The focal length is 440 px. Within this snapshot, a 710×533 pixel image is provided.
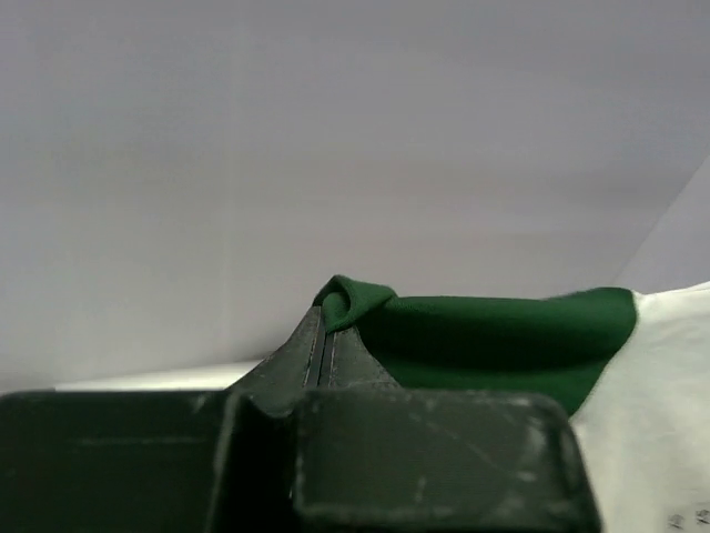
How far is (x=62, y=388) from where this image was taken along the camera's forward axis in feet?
1.98

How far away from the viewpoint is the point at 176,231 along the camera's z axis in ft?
1.81

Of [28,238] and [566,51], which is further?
[566,51]

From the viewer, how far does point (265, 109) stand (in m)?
0.49

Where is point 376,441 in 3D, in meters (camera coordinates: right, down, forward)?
(0.002, 0.013, 0.032)

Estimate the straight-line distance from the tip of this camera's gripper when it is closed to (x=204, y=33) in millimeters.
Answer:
392

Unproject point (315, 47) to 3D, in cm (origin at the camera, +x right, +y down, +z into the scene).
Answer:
(-3.3, -23.9, 46.3)

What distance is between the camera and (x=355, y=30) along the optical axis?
46.4 centimetres

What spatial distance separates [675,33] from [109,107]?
71.9 cm

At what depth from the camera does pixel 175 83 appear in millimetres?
443

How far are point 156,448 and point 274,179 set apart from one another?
54.0 centimetres

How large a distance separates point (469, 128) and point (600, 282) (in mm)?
576

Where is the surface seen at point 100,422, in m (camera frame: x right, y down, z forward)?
(-0.019, 0.012, 0.033)

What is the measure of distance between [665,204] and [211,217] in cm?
84.6

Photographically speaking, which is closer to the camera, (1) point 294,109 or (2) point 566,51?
(1) point 294,109

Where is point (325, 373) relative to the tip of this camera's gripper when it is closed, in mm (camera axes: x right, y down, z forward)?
(1, 5, -59)

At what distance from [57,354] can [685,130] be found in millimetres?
1033

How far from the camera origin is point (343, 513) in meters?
0.03

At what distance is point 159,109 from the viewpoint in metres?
0.45

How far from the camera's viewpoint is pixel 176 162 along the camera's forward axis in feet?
1.63

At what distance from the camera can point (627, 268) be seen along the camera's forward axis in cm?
92.1

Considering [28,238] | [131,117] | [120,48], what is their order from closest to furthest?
[120,48] < [131,117] < [28,238]

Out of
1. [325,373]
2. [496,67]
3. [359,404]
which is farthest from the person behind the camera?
[496,67]

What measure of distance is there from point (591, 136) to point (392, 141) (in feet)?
1.10

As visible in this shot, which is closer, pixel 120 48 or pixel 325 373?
pixel 325 373

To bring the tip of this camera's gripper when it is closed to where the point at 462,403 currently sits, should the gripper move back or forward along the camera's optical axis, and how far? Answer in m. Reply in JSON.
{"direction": "back", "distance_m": 0.115}

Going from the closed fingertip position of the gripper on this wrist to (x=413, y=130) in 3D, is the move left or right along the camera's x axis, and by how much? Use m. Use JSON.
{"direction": "right", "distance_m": 0.092}
